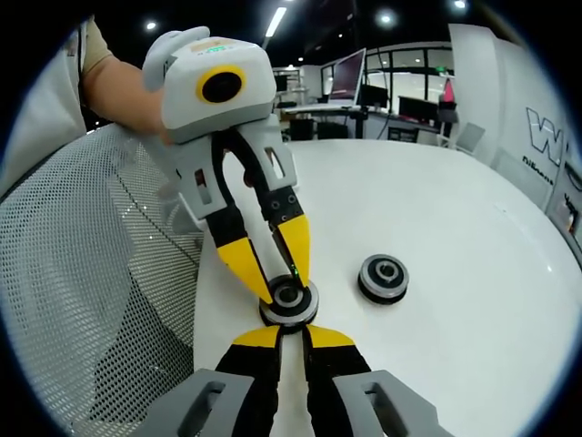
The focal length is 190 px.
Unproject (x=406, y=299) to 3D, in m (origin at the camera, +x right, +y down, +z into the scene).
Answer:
(0.096, 0.059, 0.137)

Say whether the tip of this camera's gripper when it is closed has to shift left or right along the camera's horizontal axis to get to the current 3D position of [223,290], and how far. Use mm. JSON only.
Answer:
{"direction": "left", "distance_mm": 65}

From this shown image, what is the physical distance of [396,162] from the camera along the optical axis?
39.8 centimetres

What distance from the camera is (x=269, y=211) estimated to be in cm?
12.3

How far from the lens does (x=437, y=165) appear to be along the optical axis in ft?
1.364

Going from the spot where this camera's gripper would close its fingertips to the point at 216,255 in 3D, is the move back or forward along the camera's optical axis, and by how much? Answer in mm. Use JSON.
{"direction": "forward", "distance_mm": 63}

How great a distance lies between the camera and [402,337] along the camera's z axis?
11.2 cm

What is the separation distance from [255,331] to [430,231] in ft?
0.756

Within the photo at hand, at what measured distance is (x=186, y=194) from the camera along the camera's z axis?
0.106 metres

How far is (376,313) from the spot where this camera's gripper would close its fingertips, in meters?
0.062

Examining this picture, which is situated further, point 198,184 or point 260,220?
point 260,220

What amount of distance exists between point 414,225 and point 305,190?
0.542ft

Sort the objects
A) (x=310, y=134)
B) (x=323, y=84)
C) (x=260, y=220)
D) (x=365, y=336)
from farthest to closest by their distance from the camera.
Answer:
(x=323, y=84)
(x=310, y=134)
(x=260, y=220)
(x=365, y=336)

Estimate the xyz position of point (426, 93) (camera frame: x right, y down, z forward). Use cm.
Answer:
(218.5, -226.3, 198.6)

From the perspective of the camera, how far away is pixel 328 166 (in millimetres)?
367

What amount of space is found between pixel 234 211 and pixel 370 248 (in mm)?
140

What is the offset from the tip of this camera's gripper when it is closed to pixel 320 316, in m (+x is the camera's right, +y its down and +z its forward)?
(0.016, 0.003, 0.009)

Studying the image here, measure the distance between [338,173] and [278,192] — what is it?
247 millimetres

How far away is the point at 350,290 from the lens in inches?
5.92

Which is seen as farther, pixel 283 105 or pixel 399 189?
pixel 283 105

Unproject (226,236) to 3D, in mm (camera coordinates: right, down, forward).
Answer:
(-41, 4, 112)

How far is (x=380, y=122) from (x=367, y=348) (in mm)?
2141

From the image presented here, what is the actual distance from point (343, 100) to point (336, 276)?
0.719m

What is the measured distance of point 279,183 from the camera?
124 millimetres

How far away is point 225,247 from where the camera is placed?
112 millimetres

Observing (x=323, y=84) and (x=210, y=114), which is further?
(x=323, y=84)

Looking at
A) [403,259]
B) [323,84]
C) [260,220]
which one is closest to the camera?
[403,259]
